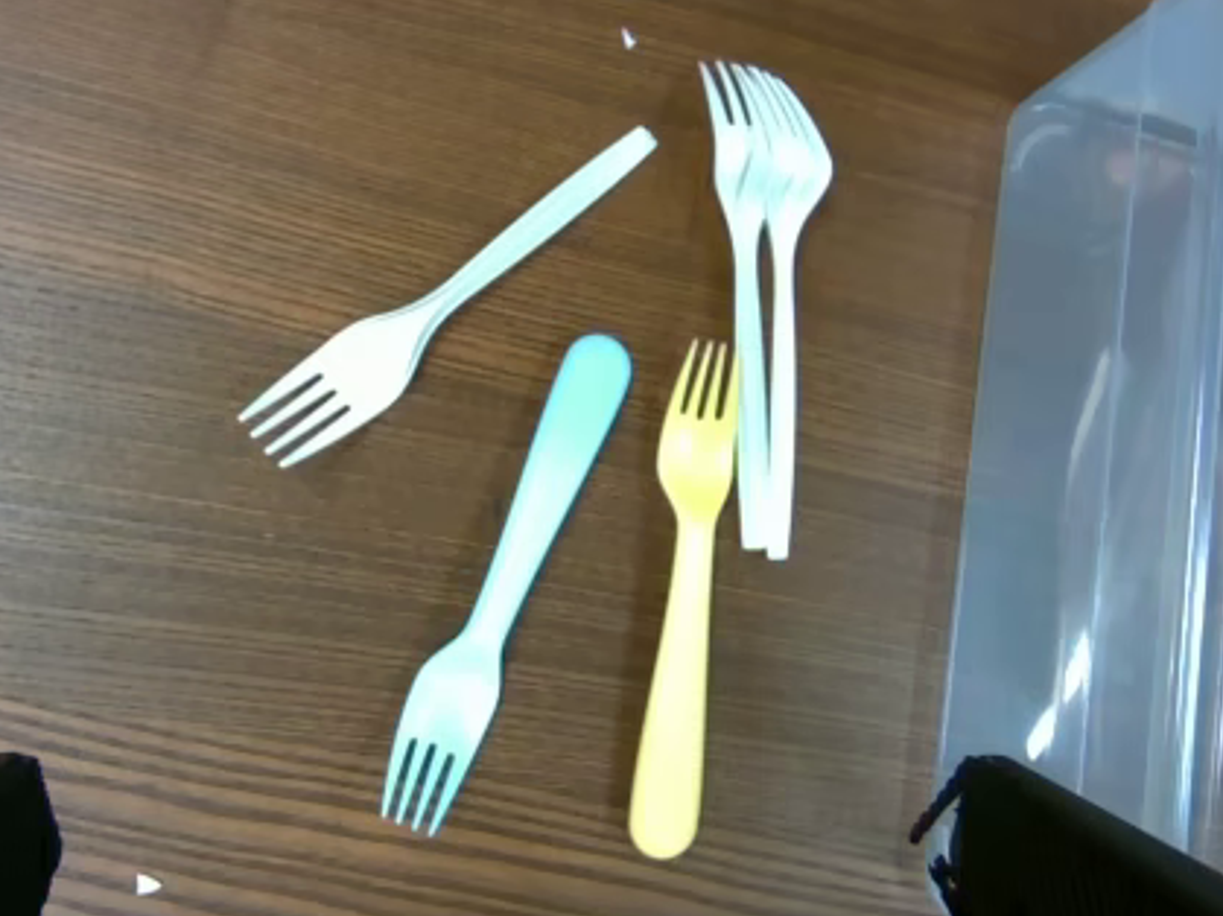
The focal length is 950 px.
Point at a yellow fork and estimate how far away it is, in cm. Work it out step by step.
Location: (701, 418)
Edges: (657, 859), (706, 342)
Size in pixels = √((706 - 657)² + (859 - 342)²) = 519 px
Real size ≈ 16.3 cm
Distance = focal length × real size / size in pixels = 950 × 16.3 / 519 = 29.8 cm
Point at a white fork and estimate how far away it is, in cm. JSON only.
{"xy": [345, 380], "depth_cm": 28.5}
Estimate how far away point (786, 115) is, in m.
0.317
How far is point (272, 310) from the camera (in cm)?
28.6
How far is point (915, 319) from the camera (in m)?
0.332
